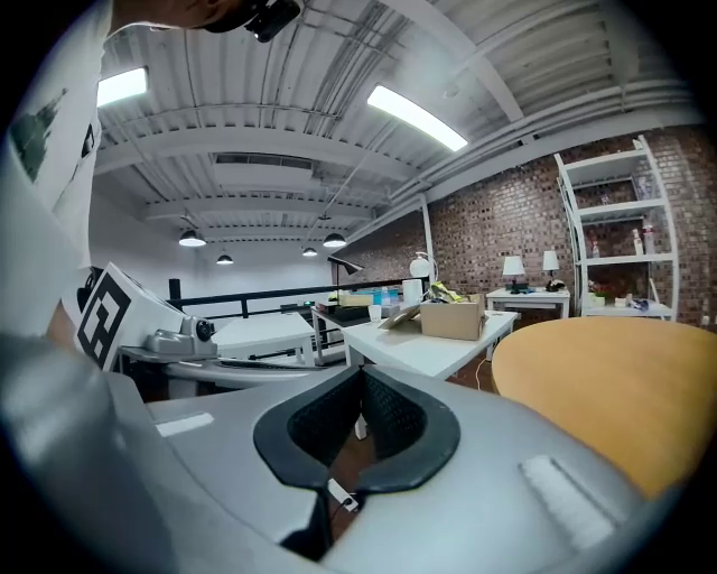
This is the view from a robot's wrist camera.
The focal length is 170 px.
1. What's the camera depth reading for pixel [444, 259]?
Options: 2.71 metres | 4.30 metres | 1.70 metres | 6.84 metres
2.71 metres
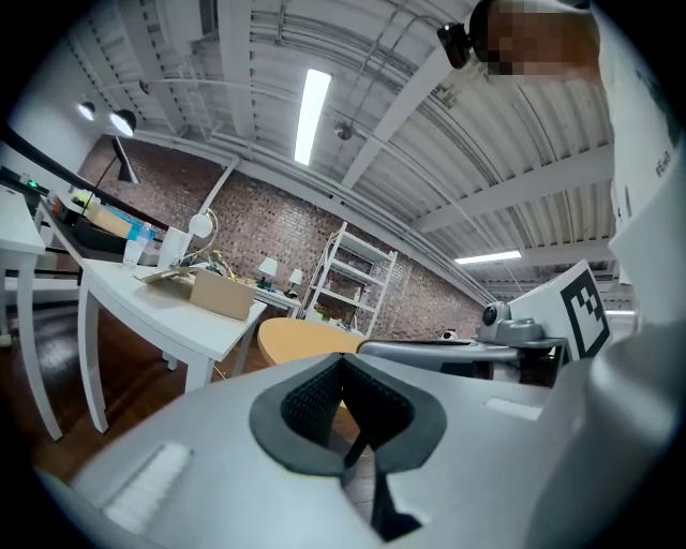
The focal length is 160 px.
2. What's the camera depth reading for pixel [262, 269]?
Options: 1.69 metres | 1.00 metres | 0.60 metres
1.69 metres
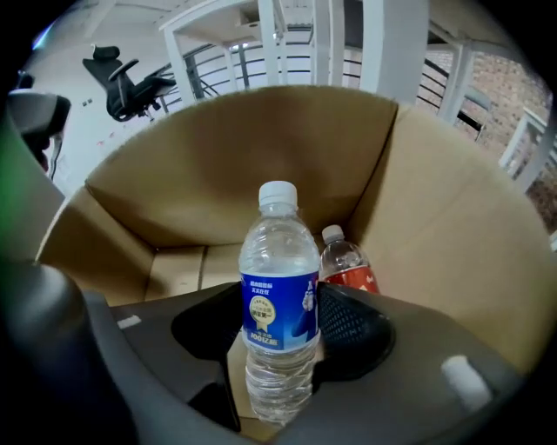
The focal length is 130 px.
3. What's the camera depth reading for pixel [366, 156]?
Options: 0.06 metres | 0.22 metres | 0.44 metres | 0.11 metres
0.11 metres
